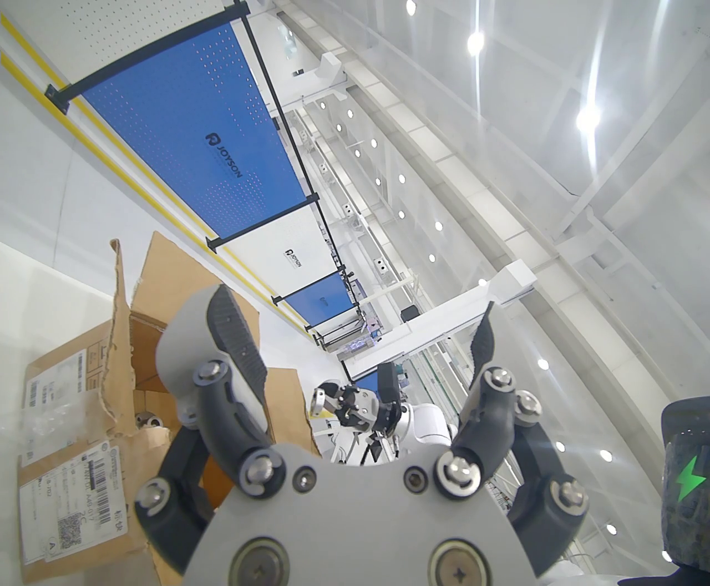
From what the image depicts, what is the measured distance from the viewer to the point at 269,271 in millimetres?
3208

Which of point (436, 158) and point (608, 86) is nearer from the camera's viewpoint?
point (608, 86)

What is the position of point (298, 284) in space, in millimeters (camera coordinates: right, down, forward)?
(-829, -124, 3624)

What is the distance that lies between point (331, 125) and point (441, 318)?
6.931 meters

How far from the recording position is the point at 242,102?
171.5 cm

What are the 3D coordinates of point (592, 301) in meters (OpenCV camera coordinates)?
(4.036, 0.144, 4.441)

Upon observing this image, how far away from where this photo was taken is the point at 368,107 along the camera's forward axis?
7.106m

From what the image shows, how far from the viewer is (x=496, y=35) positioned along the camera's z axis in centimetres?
374.7

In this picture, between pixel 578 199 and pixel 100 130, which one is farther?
pixel 578 199

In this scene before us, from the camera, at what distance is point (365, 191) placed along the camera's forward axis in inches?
313.95

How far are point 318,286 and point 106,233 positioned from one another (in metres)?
2.589

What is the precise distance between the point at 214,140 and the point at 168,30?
63.5 centimetres

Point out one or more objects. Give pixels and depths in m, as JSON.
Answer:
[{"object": "box", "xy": [84, 399], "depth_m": 0.256}]

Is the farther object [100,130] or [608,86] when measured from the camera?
[608,86]

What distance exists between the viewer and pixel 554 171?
13.344ft

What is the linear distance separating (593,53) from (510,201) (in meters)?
2.512

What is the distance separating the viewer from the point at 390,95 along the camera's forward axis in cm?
642.6

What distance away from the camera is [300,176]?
2.518 m
